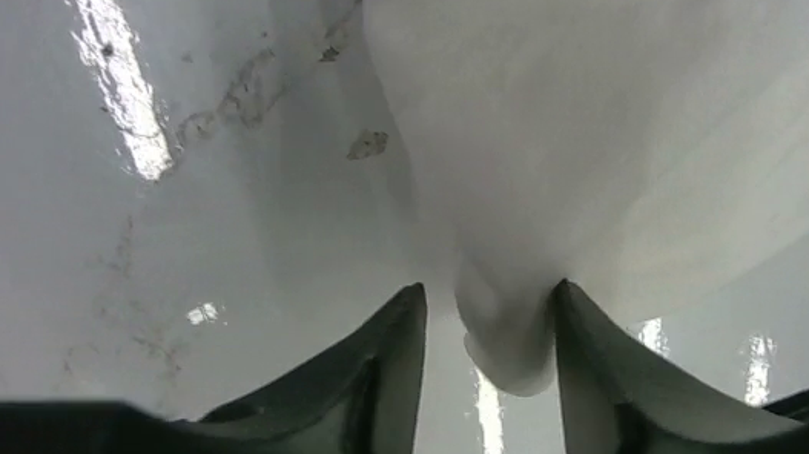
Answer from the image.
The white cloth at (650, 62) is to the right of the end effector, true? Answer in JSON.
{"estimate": true}
